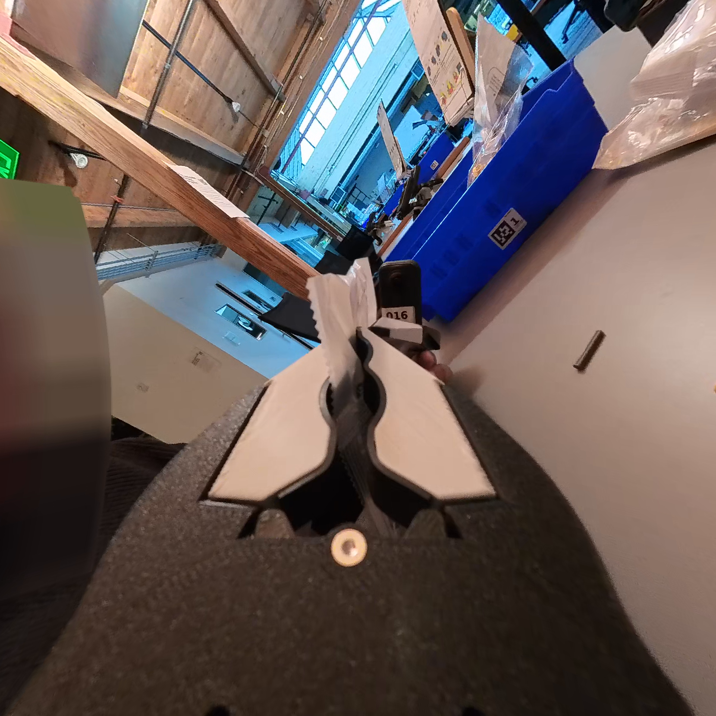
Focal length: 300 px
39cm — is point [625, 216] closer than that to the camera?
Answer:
yes
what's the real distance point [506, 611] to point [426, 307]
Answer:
around 38.6cm
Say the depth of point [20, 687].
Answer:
around 17.2cm
